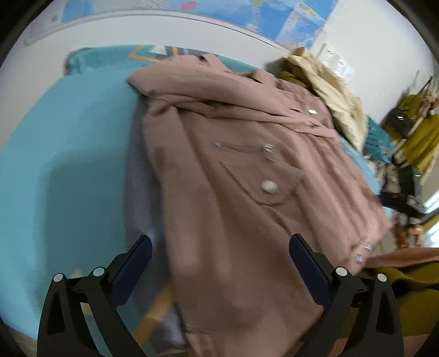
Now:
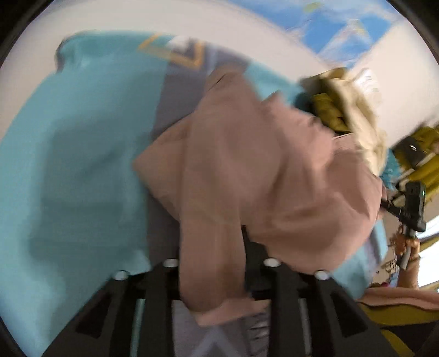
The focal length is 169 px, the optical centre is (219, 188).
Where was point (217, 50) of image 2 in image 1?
[188, 52]
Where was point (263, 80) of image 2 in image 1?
[231, 70]
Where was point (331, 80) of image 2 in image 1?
[291, 58]
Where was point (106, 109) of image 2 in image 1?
[107, 87]
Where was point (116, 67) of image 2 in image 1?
[113, 69]
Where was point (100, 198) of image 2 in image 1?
[98, 121]
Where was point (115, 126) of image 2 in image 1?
[113, 93]
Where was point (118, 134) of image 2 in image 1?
[114, 96]
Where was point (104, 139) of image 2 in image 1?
[105, 98]
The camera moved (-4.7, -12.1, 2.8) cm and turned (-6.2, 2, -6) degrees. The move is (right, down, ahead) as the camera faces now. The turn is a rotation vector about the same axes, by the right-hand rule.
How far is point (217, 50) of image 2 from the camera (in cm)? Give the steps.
Match in image 1: (188, 52)
Lens distortion: too large to triangulate
Depth by eye ≈ 26.4 cm
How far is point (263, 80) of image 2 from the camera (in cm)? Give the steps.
Match in image 1: (231, 70)
Lens distortion: too large to triangulate
Depth by eye ≈ 33.8 cm
